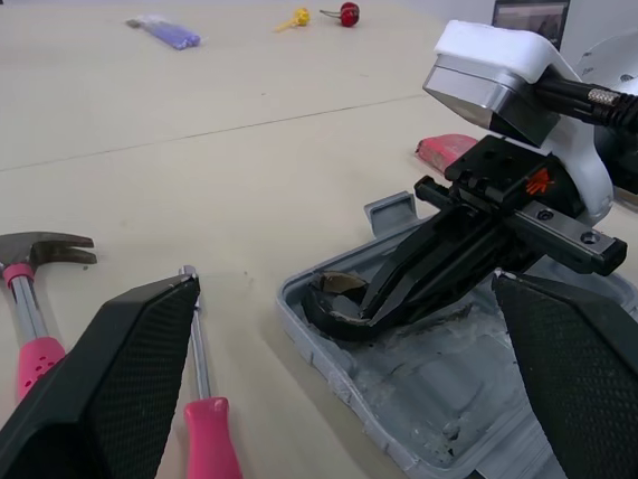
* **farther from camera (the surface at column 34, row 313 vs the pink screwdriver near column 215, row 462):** The surface at column 34, row 313
